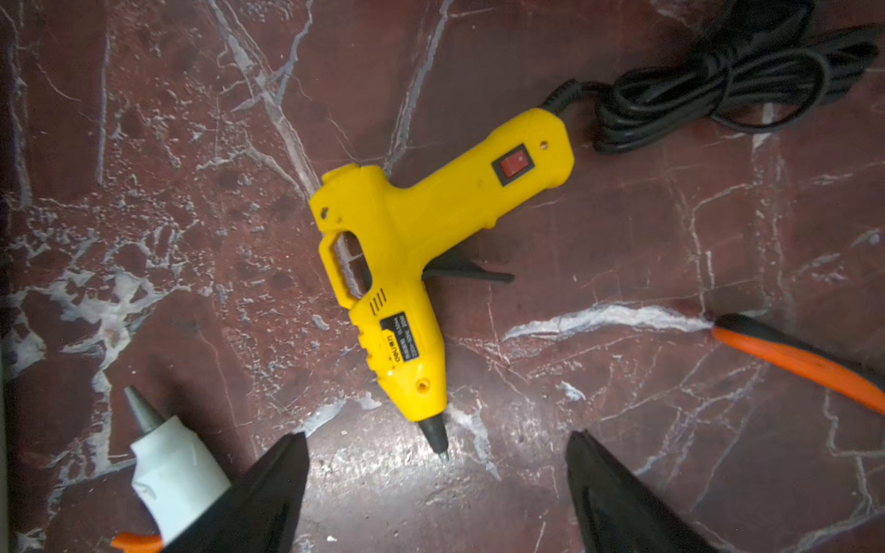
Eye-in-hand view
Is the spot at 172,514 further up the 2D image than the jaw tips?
no
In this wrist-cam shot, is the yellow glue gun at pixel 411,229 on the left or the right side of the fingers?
left
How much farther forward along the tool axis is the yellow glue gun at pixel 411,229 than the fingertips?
64 mm
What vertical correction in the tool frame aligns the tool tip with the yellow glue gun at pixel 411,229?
up: 44 mm
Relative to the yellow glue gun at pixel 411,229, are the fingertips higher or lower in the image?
lower
